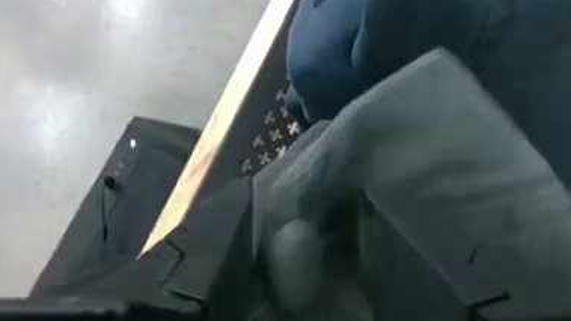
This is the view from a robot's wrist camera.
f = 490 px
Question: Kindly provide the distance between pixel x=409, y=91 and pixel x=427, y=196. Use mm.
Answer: 24

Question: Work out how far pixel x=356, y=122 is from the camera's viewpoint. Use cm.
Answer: 10.6

